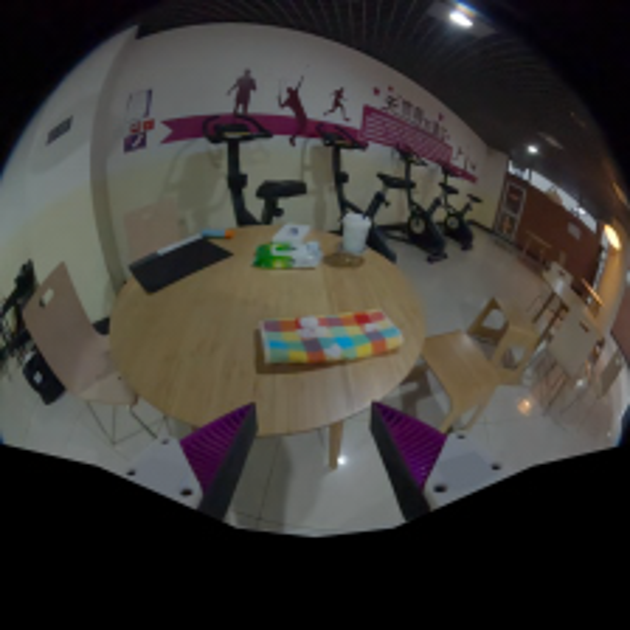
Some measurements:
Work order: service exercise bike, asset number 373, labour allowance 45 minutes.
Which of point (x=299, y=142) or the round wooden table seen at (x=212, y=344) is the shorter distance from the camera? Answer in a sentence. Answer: The nearer one is the round wooden table seen at (x=212, y=344).
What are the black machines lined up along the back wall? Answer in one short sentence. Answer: They are exercise bikes.
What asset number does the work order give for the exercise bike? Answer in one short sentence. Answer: The asset number is 373.
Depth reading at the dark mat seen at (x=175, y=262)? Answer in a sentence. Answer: I'd estimate 71 centimetres.
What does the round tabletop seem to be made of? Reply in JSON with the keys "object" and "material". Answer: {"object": "round tabletop", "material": "wood or wood-look laminate"}
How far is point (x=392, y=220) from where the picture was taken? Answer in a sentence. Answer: Its depth is about 367 centimetres.
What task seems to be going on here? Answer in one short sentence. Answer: A two-jawed gripper seems to be about to handle or fold a piece of cloth on a table.
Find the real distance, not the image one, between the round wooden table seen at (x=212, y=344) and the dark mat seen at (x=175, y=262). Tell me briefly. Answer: Approximately 42 centimetres.
